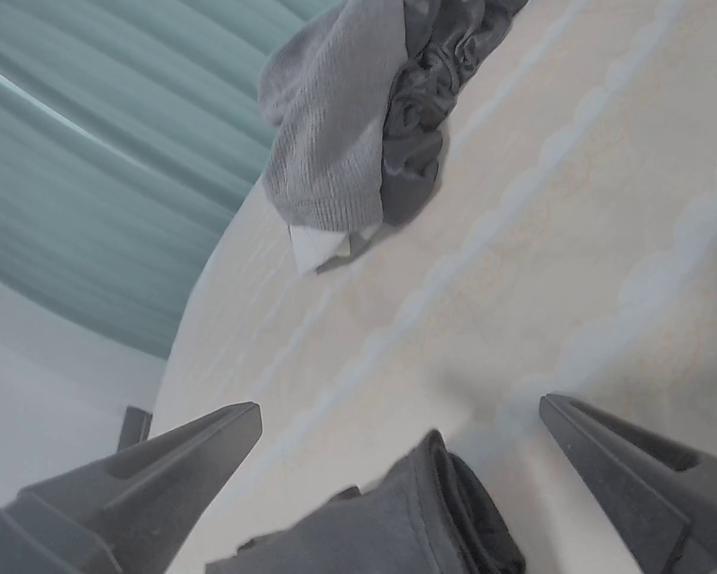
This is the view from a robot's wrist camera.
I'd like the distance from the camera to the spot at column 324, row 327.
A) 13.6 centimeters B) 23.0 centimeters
B
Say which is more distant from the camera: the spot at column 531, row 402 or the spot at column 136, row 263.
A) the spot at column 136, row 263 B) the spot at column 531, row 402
A
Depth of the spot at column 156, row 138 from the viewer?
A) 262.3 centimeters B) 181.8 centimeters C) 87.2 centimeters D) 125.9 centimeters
D
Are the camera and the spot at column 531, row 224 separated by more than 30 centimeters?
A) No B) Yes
A
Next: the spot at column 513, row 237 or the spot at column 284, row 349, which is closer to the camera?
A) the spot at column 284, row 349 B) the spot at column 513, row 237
B
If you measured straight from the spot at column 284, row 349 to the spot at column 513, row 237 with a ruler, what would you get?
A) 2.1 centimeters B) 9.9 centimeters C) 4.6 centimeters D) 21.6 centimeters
D
